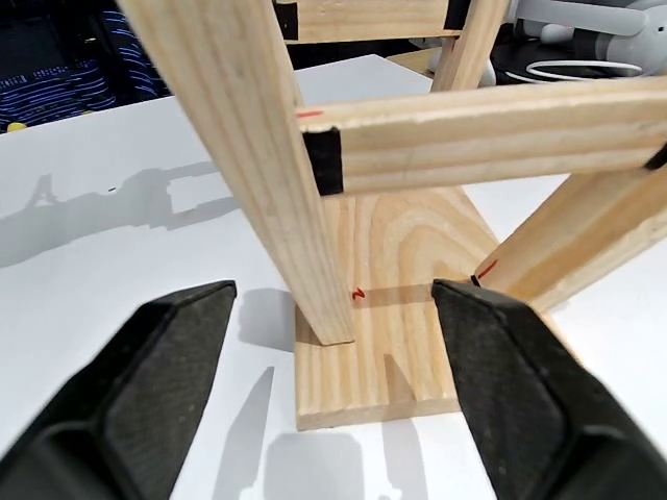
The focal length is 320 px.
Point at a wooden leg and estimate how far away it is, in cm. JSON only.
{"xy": [600, 219], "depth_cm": 11.2}
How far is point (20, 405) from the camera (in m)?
0.168
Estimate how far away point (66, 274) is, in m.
0.234
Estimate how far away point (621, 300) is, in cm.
19.9
